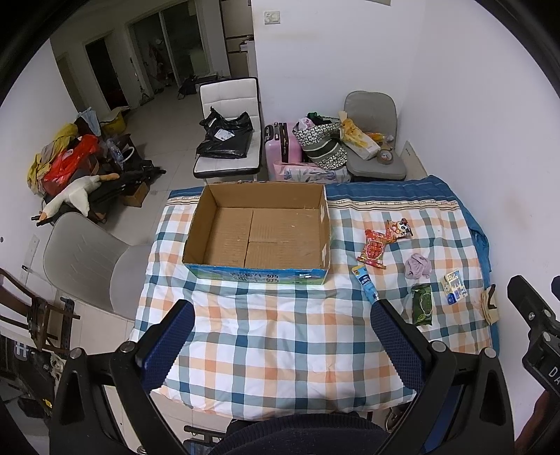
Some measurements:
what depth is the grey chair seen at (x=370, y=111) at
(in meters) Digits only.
1.176
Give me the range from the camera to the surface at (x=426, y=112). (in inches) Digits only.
33.6
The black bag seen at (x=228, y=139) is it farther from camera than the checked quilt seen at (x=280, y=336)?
Yes.
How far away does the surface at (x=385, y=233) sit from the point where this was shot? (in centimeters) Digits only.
60.4
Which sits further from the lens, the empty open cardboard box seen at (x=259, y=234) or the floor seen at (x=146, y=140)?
floor
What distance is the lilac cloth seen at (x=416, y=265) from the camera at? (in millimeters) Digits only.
509
